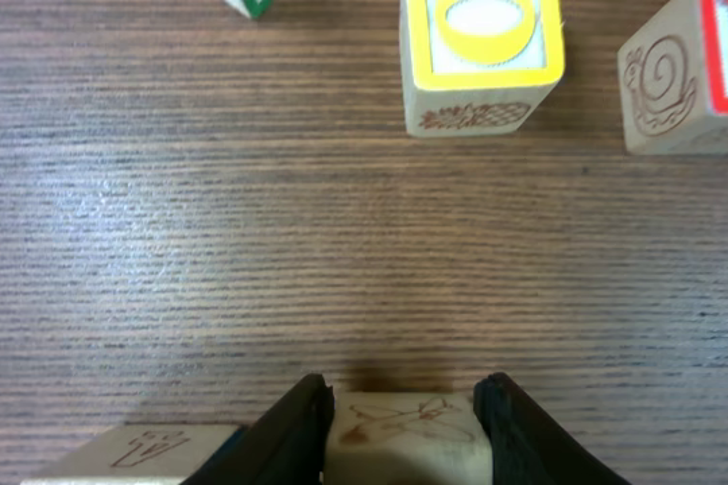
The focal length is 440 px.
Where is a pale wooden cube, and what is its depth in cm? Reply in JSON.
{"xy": [406, 438], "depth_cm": 7.9}
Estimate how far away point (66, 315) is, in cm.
10.7
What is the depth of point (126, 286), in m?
0.11
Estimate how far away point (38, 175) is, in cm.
10.9
